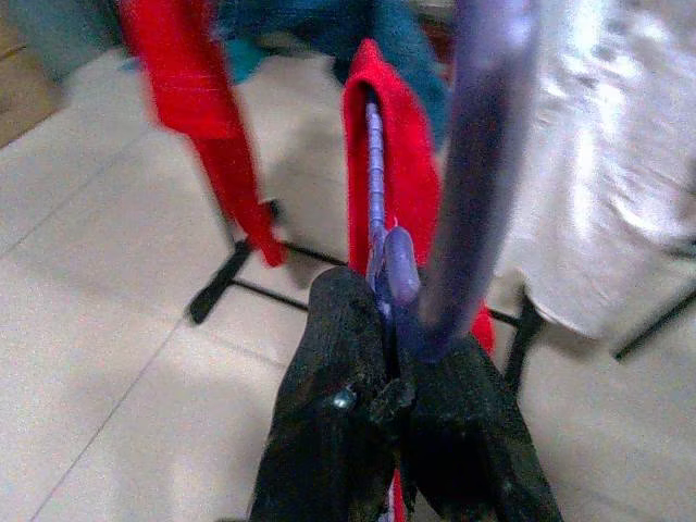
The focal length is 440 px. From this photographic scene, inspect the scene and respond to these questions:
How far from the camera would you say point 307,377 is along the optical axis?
0.061m

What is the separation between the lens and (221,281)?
1020 mm

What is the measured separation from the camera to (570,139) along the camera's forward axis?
0.480m

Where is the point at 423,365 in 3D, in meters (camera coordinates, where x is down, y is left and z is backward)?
(0.017, -0.011, -0.066)

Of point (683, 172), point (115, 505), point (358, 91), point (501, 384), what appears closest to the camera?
point (501, 384)

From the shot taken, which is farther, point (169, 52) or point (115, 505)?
point (115, 505)

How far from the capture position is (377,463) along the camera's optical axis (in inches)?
2.36

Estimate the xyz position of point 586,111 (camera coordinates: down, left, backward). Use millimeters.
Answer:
(-151, -252, -456)

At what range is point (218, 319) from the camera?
0.977 metres

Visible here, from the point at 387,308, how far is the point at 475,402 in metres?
0.024

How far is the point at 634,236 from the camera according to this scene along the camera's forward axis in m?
0.483

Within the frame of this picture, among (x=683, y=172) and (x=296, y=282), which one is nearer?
(x=683, y=172)

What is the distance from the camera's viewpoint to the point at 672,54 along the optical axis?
0.389 m

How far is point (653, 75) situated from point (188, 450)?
2.908ft

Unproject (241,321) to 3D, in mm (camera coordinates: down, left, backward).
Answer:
(145, 233, -969)

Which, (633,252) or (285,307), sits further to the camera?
(285,307)

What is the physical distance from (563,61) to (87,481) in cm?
98.4

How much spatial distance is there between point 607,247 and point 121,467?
875 mm

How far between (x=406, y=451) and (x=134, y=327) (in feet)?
3.410

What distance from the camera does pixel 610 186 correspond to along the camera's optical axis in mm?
471

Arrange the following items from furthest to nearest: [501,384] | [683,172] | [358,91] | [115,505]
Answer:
[115,505]
[683,172]
[358,91]
[501,384]

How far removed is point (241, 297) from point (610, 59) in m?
0.823

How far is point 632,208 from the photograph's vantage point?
464 mm
